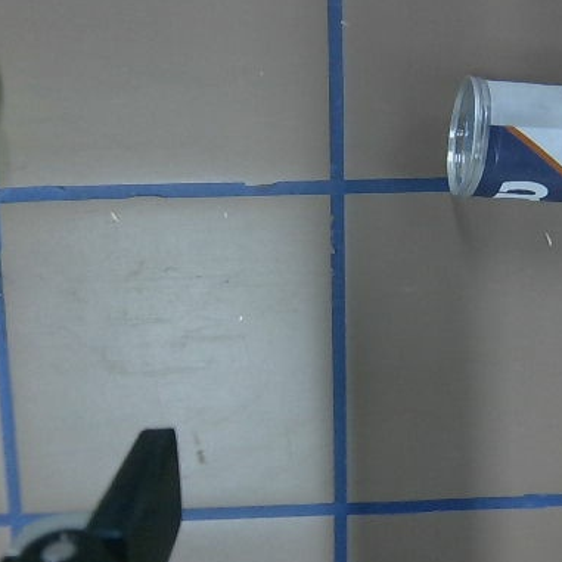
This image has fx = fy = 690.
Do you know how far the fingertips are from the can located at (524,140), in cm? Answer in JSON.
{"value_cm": 28.9}
